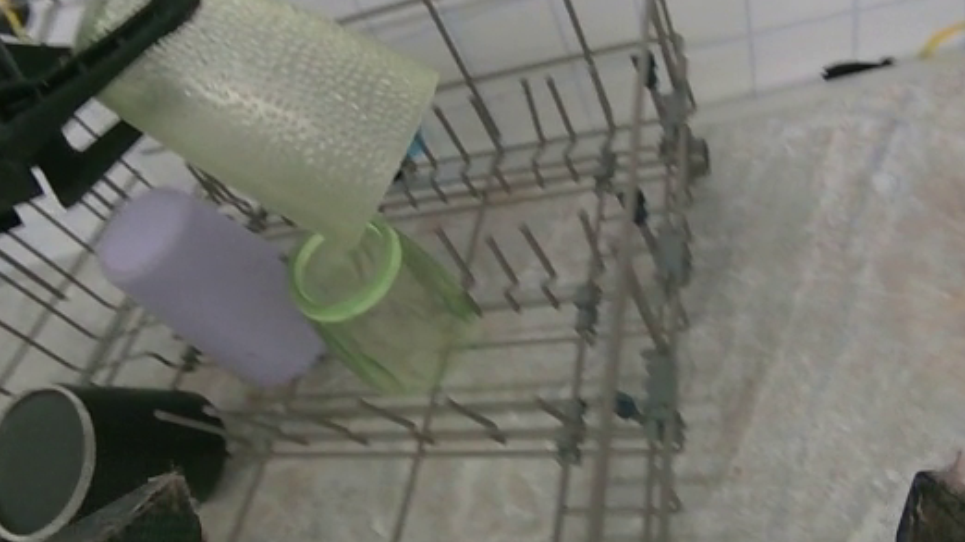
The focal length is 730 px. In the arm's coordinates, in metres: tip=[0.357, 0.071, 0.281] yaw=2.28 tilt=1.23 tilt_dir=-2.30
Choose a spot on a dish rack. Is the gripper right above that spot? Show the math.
Dish rack: at (457, 537)
Going straight down, the gripper lands: below the picture
Offset right in the picture: about -0.153 m
Offset up in the picture: about 0.117 m
Picture right, in the arm's axes = (cos(yaw), sin(yaw)) = (cos(2.28), sin(2.28)) = (-0.651, 0.759)
Picture up, in the arm's axes = (-sin(yaw), cos(yaw)) = (-0.759, -0.651)
Move = offset right * picture right + offset up * picture up = -0.153 * (-0.651, 0.759) + 0.117 * (-0.759, -0.651) = (0.011, -0.192) m
Target = tip + move = (0.357, 0.071) + (0.011, -0.192) = (0.368, -0.121) m
Length of the move = sqrt(0.011^2 + (-0.192)^2) = 0.192 m
Lined up (within 0.02 m)? 0.192 >= 0.02, so no
